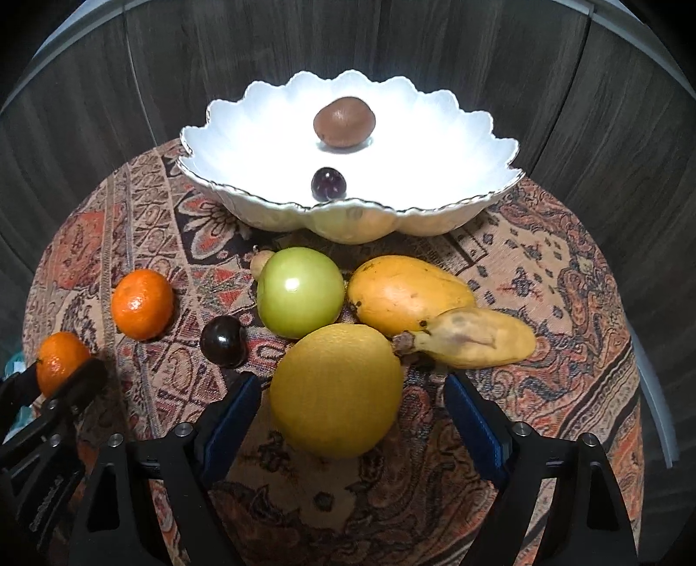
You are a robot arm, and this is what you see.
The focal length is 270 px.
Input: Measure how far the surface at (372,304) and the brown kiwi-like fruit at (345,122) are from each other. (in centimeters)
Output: My estimate is 18.4 centimeters.
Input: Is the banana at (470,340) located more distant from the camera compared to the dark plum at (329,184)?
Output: no
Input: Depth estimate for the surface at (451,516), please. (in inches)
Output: That's 3.9 inches.
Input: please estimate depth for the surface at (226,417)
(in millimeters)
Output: Approximately 79 millimeters.
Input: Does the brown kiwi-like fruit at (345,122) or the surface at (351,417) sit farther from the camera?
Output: Looks like the brown kiwi-like fruit at (345,122).
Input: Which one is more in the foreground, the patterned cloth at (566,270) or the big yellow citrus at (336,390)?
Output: The big yellow citrus is nearer.
